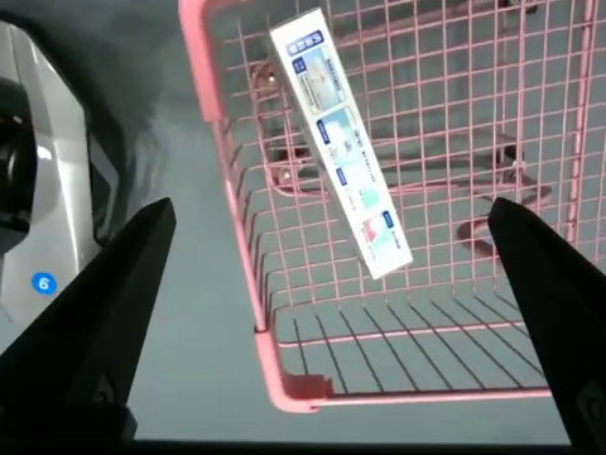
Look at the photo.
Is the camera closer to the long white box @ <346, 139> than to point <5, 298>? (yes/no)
yes

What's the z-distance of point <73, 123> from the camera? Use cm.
75.2 cm

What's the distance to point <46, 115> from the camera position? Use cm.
73.2 cm

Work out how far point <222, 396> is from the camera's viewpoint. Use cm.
124.5 cm

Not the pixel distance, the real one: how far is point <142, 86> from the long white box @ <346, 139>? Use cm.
76.3 cm

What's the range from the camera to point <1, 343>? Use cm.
113.8 cm

